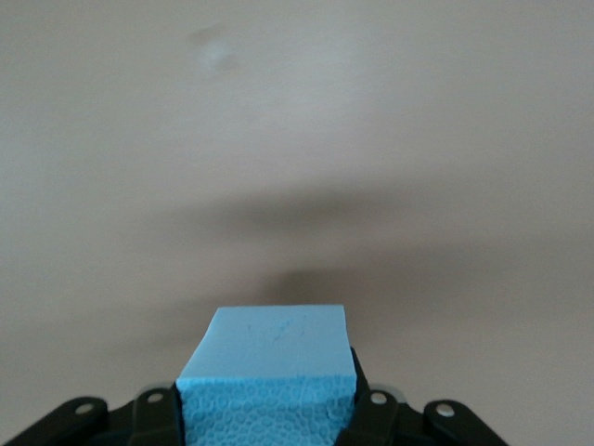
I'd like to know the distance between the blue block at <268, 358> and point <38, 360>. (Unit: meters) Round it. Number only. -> 0.25
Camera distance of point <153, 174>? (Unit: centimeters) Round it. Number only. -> 24
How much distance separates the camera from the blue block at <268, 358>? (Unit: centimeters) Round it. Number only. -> 13
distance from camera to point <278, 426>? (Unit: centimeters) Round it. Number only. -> 11
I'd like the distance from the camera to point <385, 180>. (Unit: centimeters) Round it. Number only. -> 24
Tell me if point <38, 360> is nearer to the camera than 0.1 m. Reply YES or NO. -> NO
